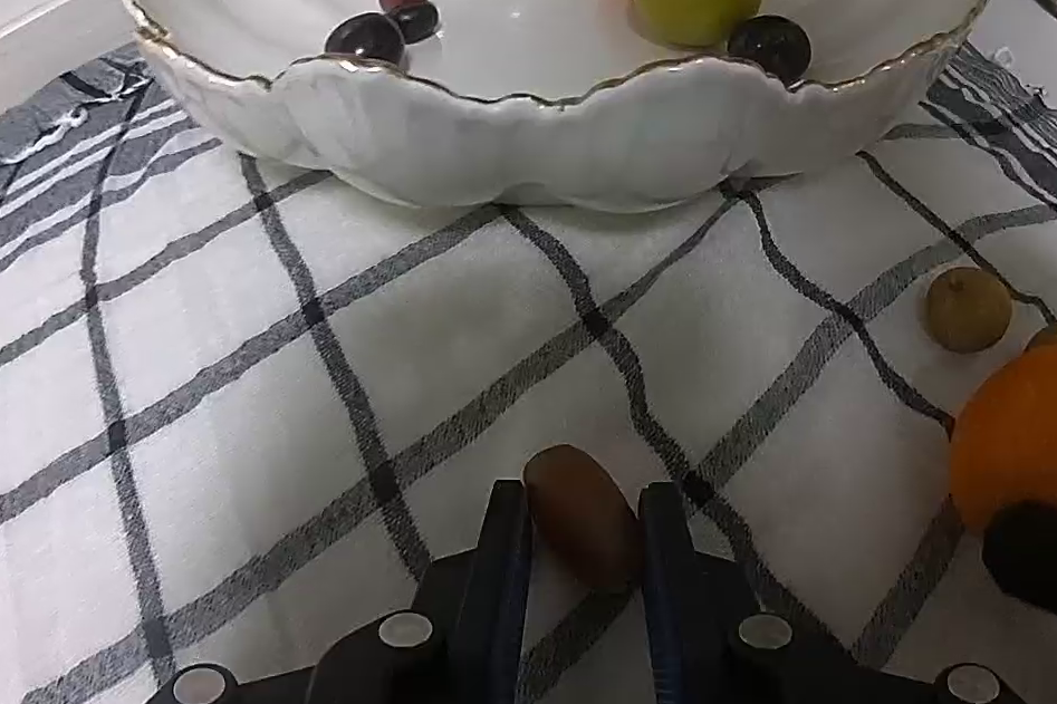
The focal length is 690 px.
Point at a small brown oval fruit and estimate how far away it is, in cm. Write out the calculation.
Position in the image: (585, 517)
Edges: (538, 452), (631, 592)
Size in pixels = √((631 - 538)² + (592 - 452)²) = 168 px
Actual size ≈ 3.2 cm
Distance from the camera = focal length × actual size / size in pixels = 690 × 3.2 / 168 = 13.1 cm
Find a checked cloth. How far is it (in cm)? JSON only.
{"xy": [257, 406], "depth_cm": 14.7}
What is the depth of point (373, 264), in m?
0.178
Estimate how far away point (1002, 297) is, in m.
0.155
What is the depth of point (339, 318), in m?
0.165
